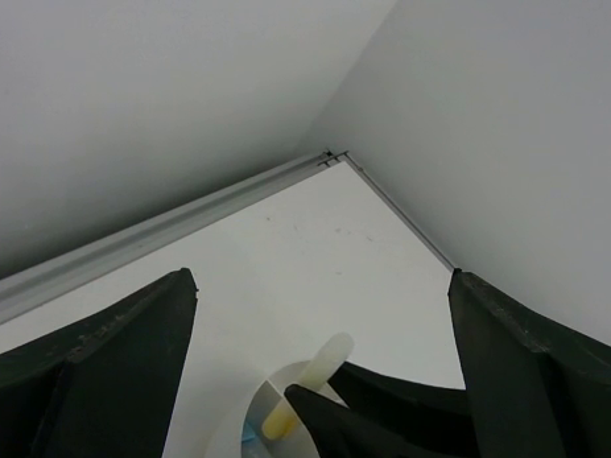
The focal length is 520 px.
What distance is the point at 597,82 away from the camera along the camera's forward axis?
0.623 m

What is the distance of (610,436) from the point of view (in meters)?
0.061

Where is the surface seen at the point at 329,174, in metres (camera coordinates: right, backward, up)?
(0.035, -0.749, 0.079)

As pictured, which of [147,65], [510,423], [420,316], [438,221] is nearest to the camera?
[510,423]

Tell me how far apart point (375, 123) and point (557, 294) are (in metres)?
0.385

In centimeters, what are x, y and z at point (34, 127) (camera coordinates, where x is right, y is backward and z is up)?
(-21.8, -42.9, 8.2)

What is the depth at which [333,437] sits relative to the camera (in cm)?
27.8

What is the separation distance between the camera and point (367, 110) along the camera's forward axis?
82.4 cm

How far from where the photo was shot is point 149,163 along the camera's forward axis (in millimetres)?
601

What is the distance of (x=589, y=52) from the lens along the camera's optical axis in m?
0.616

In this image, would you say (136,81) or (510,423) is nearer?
(510,423)

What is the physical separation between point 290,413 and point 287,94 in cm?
50.3

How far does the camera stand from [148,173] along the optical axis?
61.8 cm

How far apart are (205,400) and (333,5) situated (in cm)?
46.4

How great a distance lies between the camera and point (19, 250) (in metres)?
0.551

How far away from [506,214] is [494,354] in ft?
2.286

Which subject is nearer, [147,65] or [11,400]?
[11,400]

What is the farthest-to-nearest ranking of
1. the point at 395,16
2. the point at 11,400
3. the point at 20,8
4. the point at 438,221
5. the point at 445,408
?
the point at 438,221 > the point at 395,16 > the point at 20,8 > the point at 445,408 > the point at 11,400

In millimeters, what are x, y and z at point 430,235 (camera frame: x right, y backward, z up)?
(206, -836, -11)

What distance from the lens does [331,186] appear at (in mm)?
735

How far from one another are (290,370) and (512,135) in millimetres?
490

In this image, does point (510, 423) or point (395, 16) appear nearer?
point (510, 423)

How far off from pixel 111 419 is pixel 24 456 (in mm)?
27
